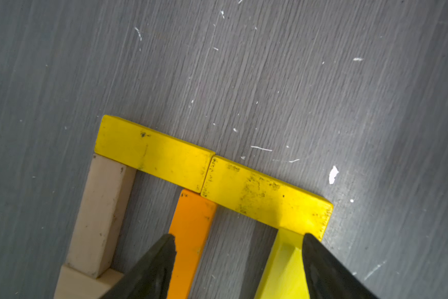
Question: Looking at the fingertips, which is closer: the orange plank near (x=191, y=225) or the tan plank near (x=101, y=212)?
Answer: The orange plank.

Question: The bright yellow plank near (x=281, y=265): left or right of the hand?
Answer: Right.

Question: Along the tool's pointing axis, how far past the tip is the bright yellow plank near (x=281, y=265)?
Answer: About 0.007m.

Question: How far is the bright yellow plank near (x=281, y=265) from the tool's pointing line, up or down, in the wrist camera image?
Answer: Down: 0.030m.

